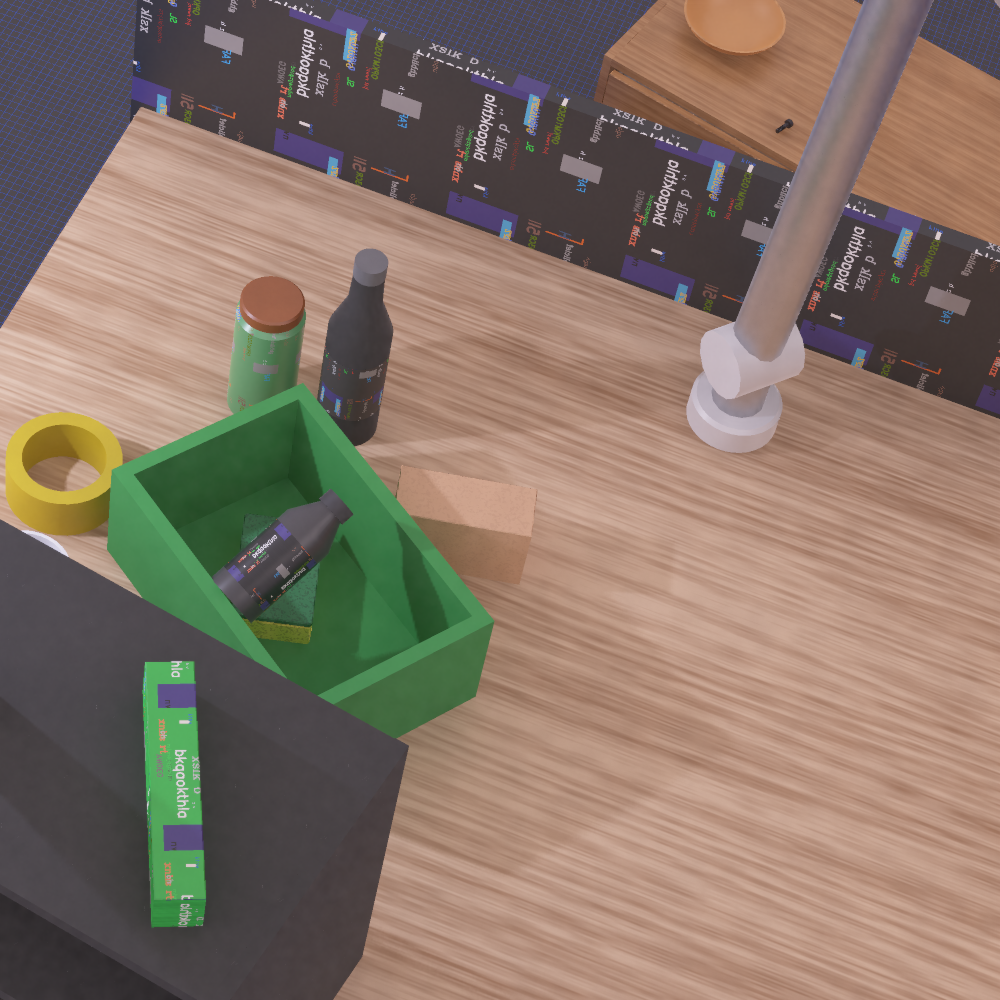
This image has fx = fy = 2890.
(1) camera to the box @ (471, 521) distance pls
No need to be exact.
Solution: Around 2.6 m
(2) camera to the bottle @ (282, 555) distance pls
No need to be exact.
Solution: Around 2.5 m
(3) camera to the jar @ (266, 341) distance pls
No need to be exact.
Solution: Around 2.6 m
(4) camera to point (78, 855) distance pls
No need to be exact.
Solution: Around 2.0 m
(5) camera to point (421, 499) distance pls
No need to be exact.
Solution: Around 2.6 m
(6) camera to point (283, 661) distance pls
No need to be exact.
Solution: Around 2.6 m
(7) Determine whether point (415, 868) is located at a distance greater than 2 m from the camera. Reply YES or NO.
Solution: YES
